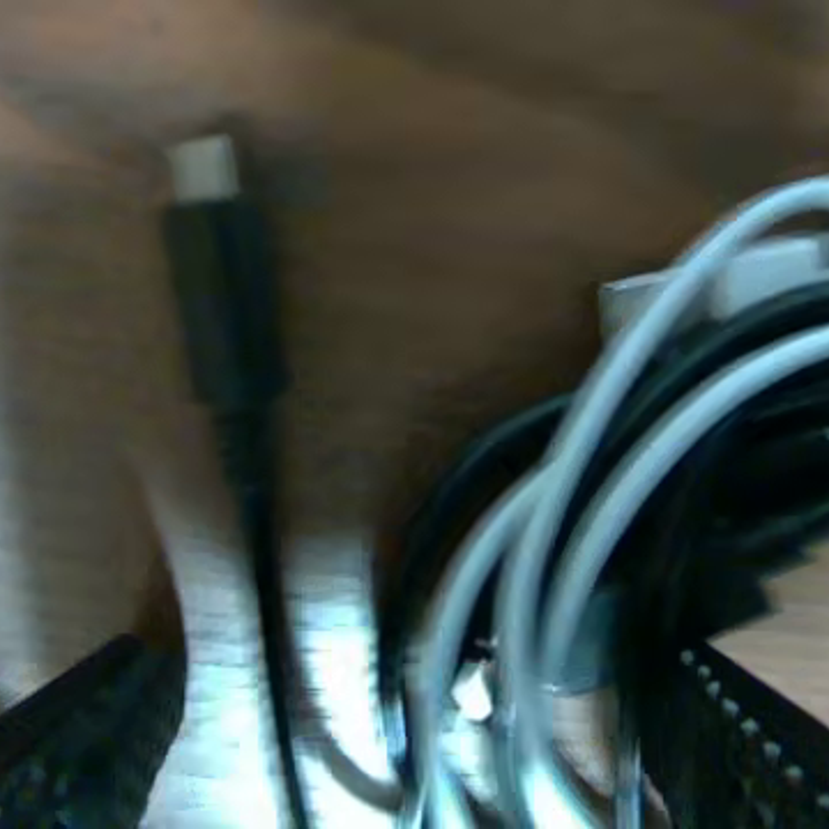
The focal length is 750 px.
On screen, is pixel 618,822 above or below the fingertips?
below
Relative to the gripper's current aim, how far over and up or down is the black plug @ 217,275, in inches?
0.8 in to the left, 2.0 in up
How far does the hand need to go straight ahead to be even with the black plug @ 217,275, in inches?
0.3 in
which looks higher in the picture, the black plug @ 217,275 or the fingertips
the black plug @ 217,275
